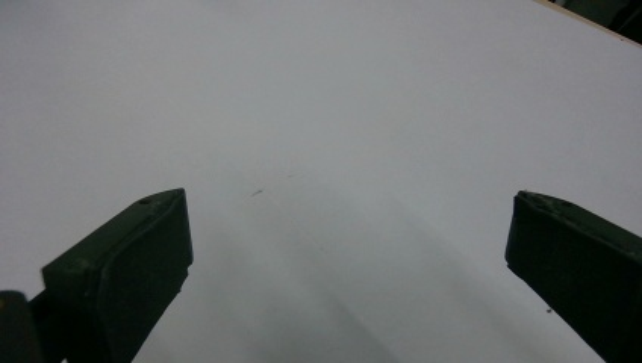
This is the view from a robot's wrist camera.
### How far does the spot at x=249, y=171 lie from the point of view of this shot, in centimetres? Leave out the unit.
16.8

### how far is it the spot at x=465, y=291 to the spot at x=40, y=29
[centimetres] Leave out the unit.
29.4

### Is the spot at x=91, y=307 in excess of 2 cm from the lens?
yep

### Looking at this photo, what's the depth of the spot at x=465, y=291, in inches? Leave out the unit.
5.8

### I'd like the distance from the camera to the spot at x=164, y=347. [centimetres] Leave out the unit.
11.8

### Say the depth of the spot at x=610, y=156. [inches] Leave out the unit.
8.5

